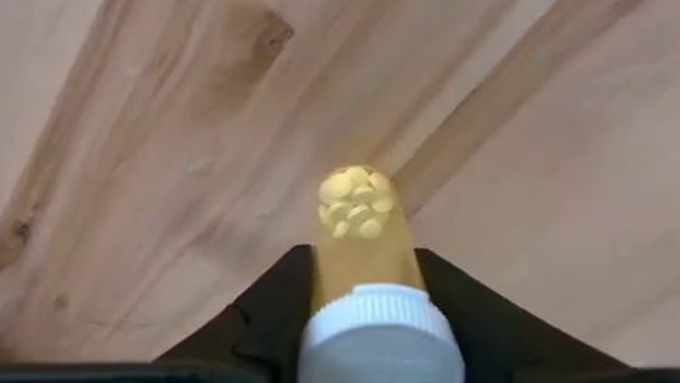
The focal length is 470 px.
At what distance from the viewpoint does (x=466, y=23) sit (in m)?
0.112

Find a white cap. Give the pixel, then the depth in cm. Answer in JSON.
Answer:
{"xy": [380, 360], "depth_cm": 7.1}

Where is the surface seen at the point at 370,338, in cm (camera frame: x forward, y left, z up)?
(7.0, -0.4, -2.2)

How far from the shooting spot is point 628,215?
0.428ft

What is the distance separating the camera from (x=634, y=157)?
0.405 ft

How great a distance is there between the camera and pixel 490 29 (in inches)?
4.42

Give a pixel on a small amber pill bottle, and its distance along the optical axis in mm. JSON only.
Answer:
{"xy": [363, 240], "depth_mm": 99}

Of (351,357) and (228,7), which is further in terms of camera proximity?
(228,7)

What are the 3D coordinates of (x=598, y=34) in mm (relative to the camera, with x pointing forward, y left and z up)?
(111, -60, 37)

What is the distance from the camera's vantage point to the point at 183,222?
0.143 m

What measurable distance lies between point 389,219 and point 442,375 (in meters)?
0.043

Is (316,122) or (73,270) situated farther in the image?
(73,270)

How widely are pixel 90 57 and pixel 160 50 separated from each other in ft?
0.066

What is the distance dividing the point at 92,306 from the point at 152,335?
0.023 m

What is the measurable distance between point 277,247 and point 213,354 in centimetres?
8.4

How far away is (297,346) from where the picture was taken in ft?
0.248

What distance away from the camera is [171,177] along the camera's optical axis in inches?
5.37

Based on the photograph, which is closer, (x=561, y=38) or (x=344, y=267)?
(x=344, y=267)

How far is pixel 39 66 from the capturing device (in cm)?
12.5
